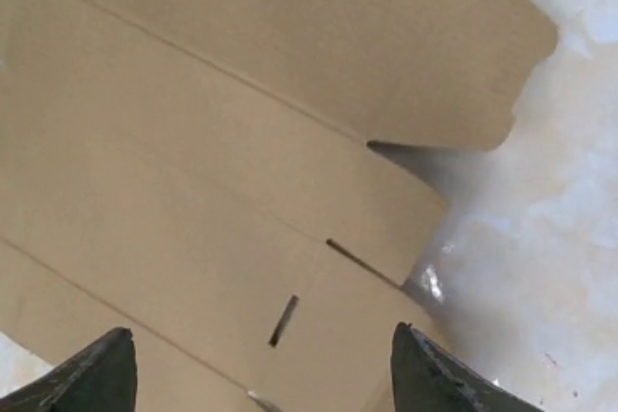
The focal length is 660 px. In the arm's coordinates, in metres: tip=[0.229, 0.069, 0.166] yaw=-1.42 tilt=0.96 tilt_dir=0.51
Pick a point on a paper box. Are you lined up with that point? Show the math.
Paper box: pixel (226, 17)
Where the gripper would land if lowered vertically: (425, 297)
Error right in the image ≈ -0.074 m
Error up in the image ≈ 0.119 m
Image right, in the arm's axes = (cos(yaw), sin(yaw)) = (cos(-1.42), sin(-1.42)) = (0.150, -0.989)
Image up, in the arm's axes = (-sin(yaw), cos(yaw)) = (0.989, 0.150)
Move = error right × image right + error up × image up = -0.074 × (0.150, -0.989) + 0.119 × (0.989, 0.150) = (0.107, 0.091) m
New position = tip + move = (0.229, 0.069) + (0.107, 0.091) = (0.336, 0.160) m
Length of the move = √(0.107² + 0.091²) = 0.140 m
Lined up (within 0.02 m)? 0.140 ≥ 0.02, so no
